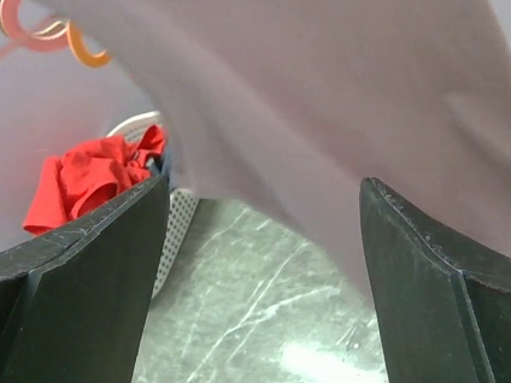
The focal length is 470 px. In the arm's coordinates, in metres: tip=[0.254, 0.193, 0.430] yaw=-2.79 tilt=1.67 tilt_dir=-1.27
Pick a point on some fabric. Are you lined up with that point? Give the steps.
Fabric: pixel (312, 40)
Where the gripper would land if lowered straight down: below the picture
Offset right in the picture: about -0.005 m
Offset up in the picture: about 0.186 m
Picture right, in the arm's axes = (cos(yaw), sin(yaw)) = (cos(-2.79), sin(-2.79)) = (-0.939, -0.344)
Picture up, in the arm's axes = (-sin(yaw), cos(yaw)) = (0.344, -0.939)
Move = offset right * picture right + offset up * picture up = -0.005 * (-0.939, -0.344) + 0.186 * (0.344, -0.939) = (0.069, -0.173) m
New position = tip + move = (0.254, 0.193) + (0.069, -0.173) = (0.323, 0.020) m
Length of the move = sqrt(0.069^2 + (-0.173)^2) = 0.186 m
Lined up (within 0.02 m)? 0.186 >= 0.02, so no
